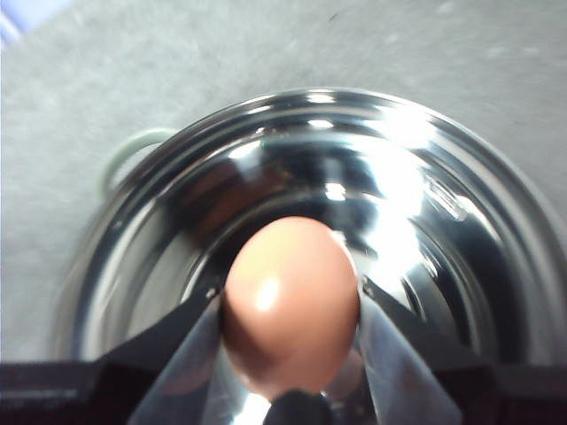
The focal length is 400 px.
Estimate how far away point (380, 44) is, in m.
0.422
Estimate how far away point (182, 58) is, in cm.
46.8
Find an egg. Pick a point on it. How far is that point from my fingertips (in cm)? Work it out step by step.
Where the fingertips would meet: at (290, 288), depth ≈ 13.4 cm
Egg: at (290, 298), depth ≈ 10.6 cm
Ahead = object depth - fingertip depth = 10.6 - 13.4 = -2.8 cm
Right of the fingertips ≈ 0.0 cm
Down from the fingertips ≈ -0.2 cm
Distance = √(ahead² + right² + down²) = √((-2.8)² + 0.0² + (-0.2)²) = 2.8 cm
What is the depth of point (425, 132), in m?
0.202
